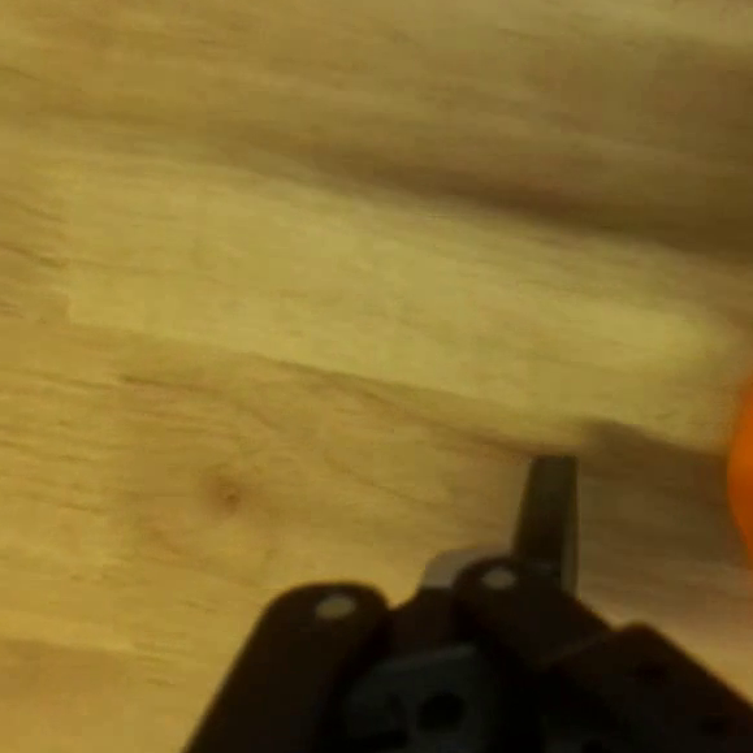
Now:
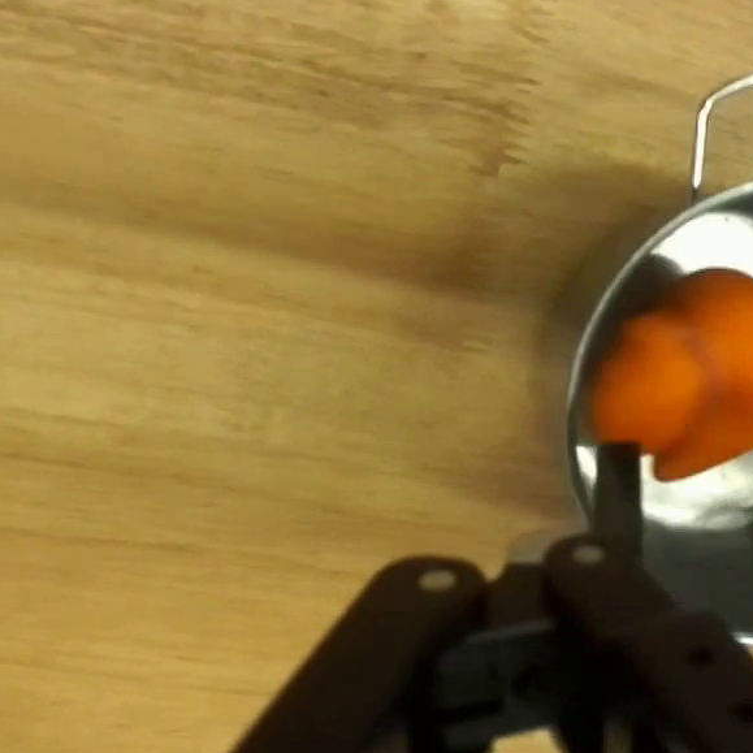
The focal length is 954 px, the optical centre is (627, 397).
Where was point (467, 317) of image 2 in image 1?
out of view
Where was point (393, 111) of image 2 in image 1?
out of view
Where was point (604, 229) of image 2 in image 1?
out of view
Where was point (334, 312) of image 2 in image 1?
out of view
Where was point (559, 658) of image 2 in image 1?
on the gripper
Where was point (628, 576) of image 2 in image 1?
on the gripper
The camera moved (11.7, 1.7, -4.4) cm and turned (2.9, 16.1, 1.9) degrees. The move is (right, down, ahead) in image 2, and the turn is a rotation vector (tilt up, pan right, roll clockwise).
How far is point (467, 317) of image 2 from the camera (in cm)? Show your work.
Same point in image 1: out of view, so can't triangulate
Estimated depth ≈ 24.1 cm
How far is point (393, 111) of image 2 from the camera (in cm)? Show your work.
Same point in image 1: out of view, so can't triangulate
Estimated depth ≈ 22.5 cm
